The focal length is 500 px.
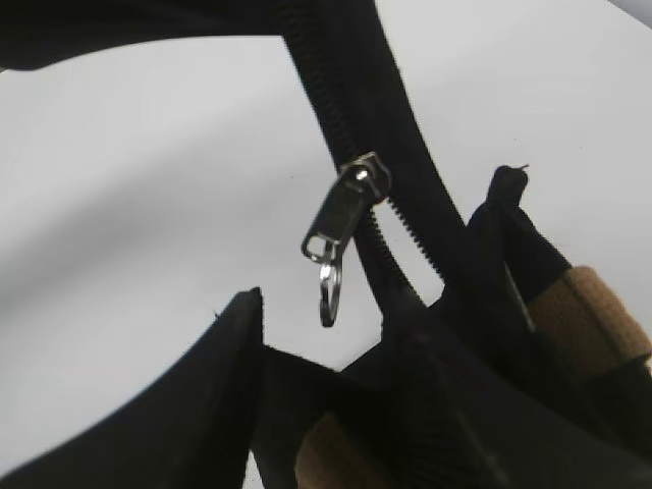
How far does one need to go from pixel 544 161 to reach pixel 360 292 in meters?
0.169

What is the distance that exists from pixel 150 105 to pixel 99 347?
21.6 cm

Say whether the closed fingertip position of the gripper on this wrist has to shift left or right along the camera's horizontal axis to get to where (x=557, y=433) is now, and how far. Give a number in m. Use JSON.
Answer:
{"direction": "right", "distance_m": 0.031}

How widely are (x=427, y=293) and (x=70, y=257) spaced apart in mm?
269

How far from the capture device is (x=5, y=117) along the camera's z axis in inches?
18.24

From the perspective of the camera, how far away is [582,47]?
16.41 inches

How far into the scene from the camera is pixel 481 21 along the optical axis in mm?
444

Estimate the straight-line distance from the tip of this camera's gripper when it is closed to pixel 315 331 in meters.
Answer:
0.217

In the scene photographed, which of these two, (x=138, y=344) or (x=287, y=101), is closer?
(x=138, y=344)

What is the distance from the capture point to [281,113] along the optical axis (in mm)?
424

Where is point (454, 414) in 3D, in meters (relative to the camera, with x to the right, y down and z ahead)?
(0.018, 0.026, 0.070)

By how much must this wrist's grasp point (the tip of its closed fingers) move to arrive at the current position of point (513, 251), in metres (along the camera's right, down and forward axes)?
(0.056, -0.018, 0.027)

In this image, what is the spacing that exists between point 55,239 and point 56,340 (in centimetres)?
8.3

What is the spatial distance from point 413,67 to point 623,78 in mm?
164

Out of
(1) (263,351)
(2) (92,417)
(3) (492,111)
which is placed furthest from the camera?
(3) (492,111)

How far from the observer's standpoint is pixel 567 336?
0.459 ft

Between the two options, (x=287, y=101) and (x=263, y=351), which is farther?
(x=287, y=101)

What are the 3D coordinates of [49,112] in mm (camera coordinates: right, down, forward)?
(-254, -103, 459)

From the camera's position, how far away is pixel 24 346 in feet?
1.166

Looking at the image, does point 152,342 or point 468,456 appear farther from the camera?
point 152,342

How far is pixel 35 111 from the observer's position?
0.462 metres

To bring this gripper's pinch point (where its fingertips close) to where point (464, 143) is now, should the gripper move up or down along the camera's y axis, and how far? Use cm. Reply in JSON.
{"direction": "up", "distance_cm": 8.9}

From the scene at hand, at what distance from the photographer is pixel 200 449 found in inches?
2.46

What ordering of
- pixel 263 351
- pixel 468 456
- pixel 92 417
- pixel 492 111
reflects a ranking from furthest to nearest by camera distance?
pixel 492 111 > pixel 92 417 > pixel 263 351 > pixel 468 456

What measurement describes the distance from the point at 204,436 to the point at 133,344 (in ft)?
1.014

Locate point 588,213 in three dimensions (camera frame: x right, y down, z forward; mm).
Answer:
(179, -9, 346)

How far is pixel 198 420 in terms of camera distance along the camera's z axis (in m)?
0.069
